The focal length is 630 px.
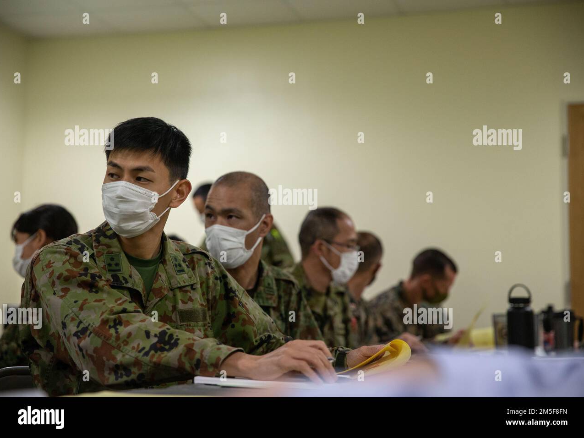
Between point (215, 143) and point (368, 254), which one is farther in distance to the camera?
point (215, 143)

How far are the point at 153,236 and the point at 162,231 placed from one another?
0.02 m

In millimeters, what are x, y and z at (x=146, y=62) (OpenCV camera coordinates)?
(-527, -566, 2268)

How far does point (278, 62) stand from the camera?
398 cm

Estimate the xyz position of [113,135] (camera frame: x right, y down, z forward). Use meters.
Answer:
(-0.31, -0.15, 1.10)

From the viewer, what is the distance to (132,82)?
251 cm

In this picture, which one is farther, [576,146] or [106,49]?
[576,146]

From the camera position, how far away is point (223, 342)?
47.4 inches

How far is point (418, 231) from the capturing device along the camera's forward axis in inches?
159

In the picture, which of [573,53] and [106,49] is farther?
[573,53]

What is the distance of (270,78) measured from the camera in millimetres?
4082

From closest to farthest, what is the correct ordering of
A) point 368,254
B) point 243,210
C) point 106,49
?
point 243,210 < point 106,49 < point 368,254

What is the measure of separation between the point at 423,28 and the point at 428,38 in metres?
0.07

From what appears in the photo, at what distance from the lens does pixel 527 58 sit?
388 centimetres

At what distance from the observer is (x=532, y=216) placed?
3.87 meters

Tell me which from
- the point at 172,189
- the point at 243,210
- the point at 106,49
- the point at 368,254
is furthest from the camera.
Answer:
the point at 368,254

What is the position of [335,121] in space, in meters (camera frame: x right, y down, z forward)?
(0.28, -0.64, 4.12)

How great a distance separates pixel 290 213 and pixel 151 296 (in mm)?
3072

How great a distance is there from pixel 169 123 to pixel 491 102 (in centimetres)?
318

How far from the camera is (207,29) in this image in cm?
331

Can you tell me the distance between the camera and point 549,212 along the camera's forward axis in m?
3.85

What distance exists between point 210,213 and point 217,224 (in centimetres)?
4

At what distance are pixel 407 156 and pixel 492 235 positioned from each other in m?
0.73
